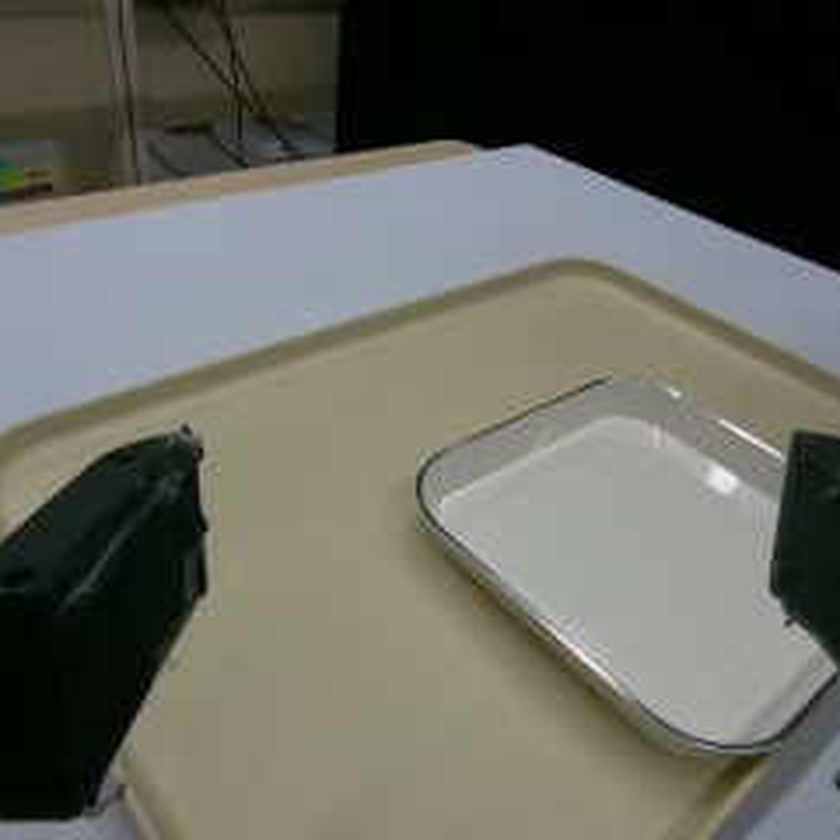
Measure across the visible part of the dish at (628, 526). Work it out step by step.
Actual size ≈ 15.5 cm
Edge pixels: (523, 418), (819, 695)
Size in the image = √((819 - 523)² + (695 - 418)²) = 405 px
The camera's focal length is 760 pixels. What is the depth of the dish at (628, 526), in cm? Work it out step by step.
Depth = focal length × actual size / size in the image = 760 × 15.5 / 405 = 29.1 cm
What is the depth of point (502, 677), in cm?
24.7
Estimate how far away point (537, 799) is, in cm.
21.5
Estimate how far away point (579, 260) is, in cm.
48.4
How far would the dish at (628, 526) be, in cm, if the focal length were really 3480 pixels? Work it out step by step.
Depth = focal length × actual size / size in the image = 3480 × 15.5 / 405 = 133.2 cm
